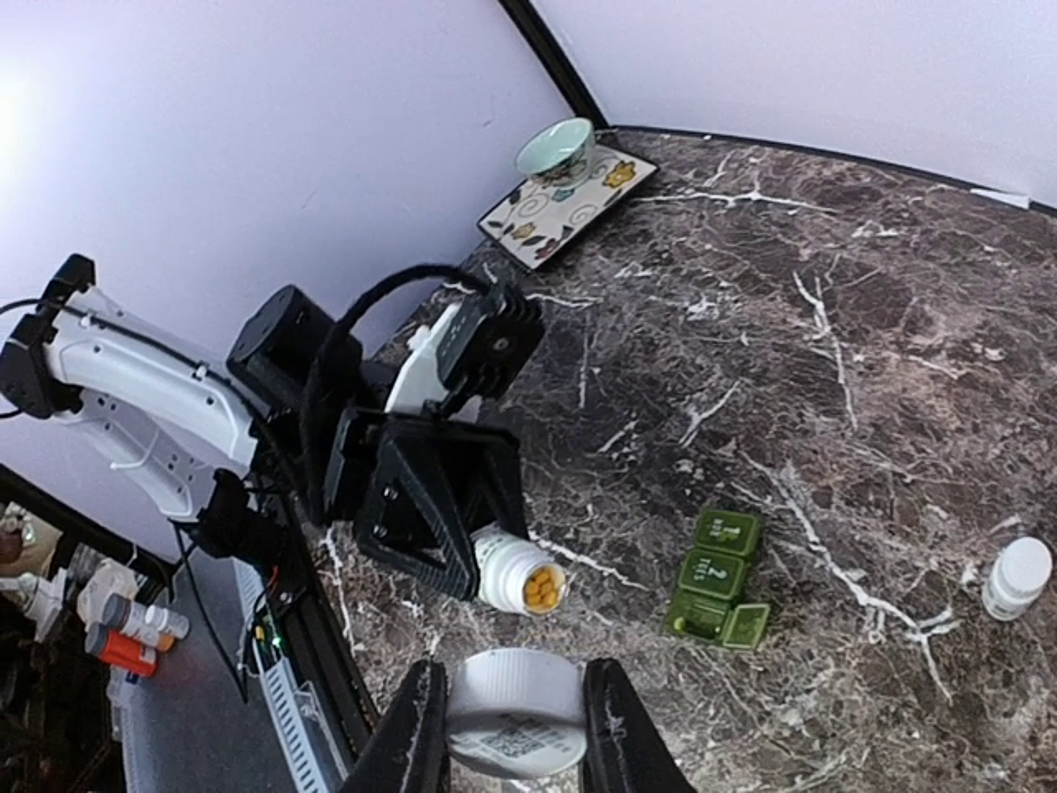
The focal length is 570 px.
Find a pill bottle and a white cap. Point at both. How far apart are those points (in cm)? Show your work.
Pill bottle: at (522, 582), depth: about 20.1 cm
White cap: at (516, 702), depth: about 7.8 cm
Gap across the image: about 2.2 cm
Depth gap = 20.1 - 7.8 = 12.3 cm
Distance = sqrt(gap across the image^2 + depth gap^2) = sqrt(2.2^2 + 12.3^2) = 12.5 cm
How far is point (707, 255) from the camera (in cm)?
53.0
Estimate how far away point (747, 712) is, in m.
0.288
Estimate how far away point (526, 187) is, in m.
0.790
